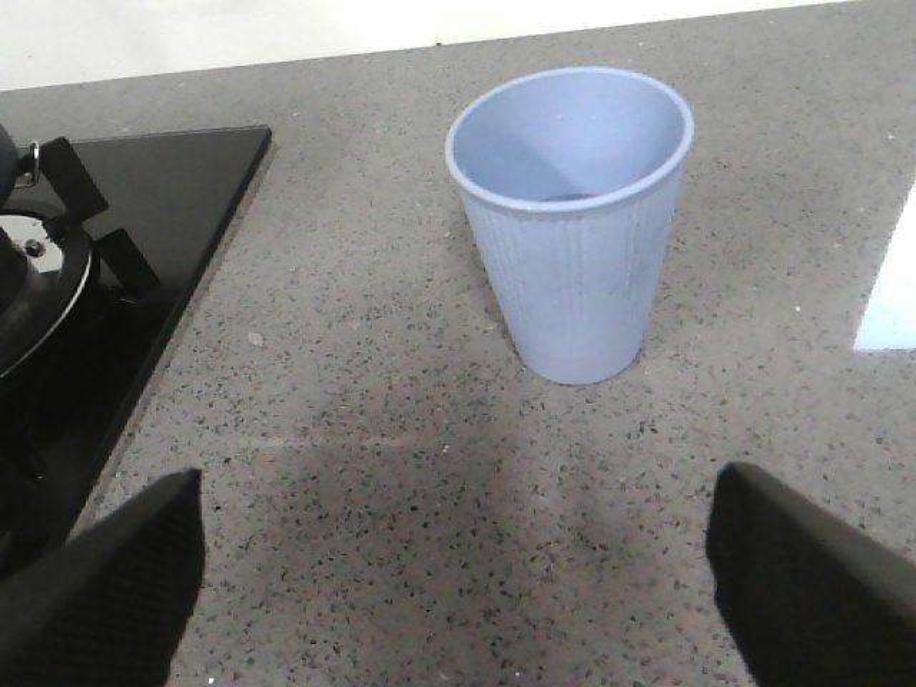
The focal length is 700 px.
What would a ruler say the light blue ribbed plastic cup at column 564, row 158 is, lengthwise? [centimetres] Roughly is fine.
That's around 11 cm.

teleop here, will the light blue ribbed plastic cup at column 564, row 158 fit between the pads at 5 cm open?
No

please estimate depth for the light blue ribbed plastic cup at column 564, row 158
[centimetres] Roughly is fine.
I'd say 28 cm.

